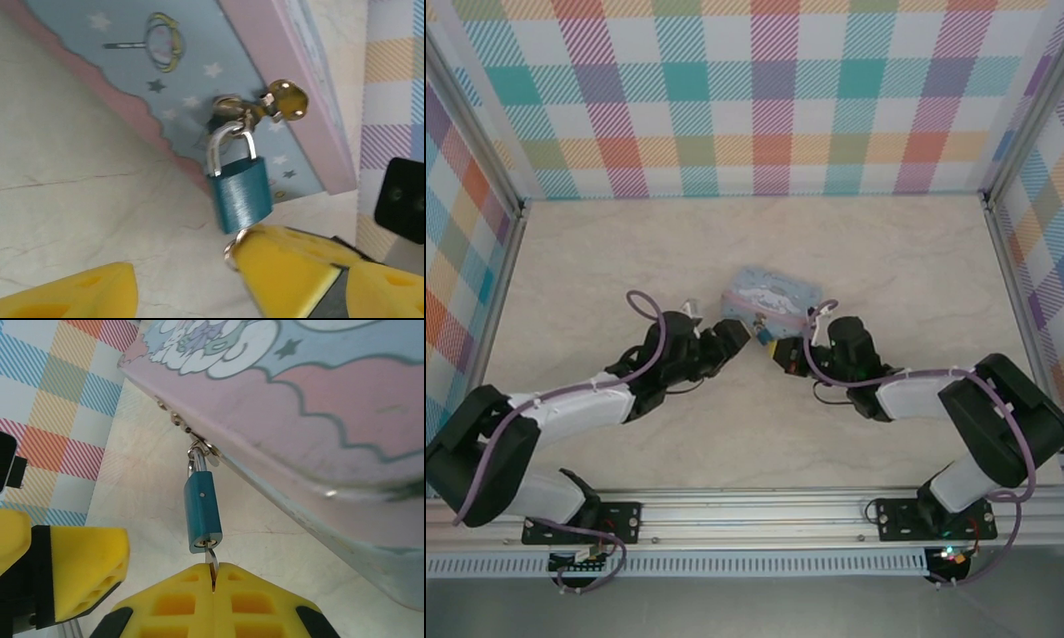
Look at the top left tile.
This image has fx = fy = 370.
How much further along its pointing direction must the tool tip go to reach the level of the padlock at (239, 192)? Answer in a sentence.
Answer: It's 1.9 inches.
